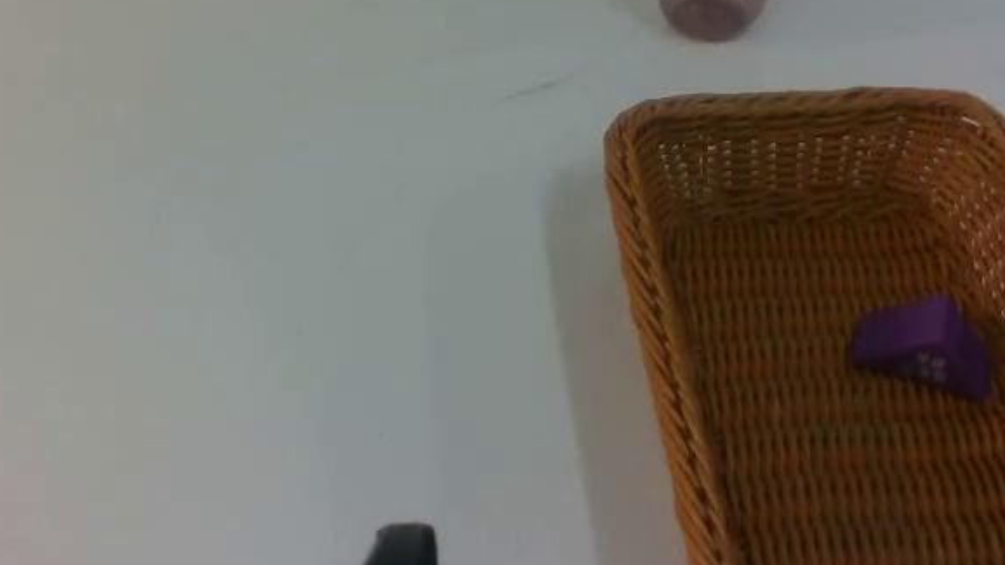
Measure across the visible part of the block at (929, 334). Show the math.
Physical span ≈ 4.0 cm
Edges: (916, 381), (941, 294)
Apparent span = √((941 − 916)² + (381 − 294)²) = 91 px
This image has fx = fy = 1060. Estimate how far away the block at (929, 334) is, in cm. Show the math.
Distance from the camera = focal length × physical span / apparent span = 1060 × 4.0 / 91 = 46.6 cm
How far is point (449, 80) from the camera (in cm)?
65.1
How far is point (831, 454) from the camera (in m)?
0.47
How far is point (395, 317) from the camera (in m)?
0.53
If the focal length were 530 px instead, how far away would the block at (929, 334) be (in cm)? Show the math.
Distance from the camera = focal length × physical span / apparent span = 530 × 4.0 / 91 = 23.3 cm
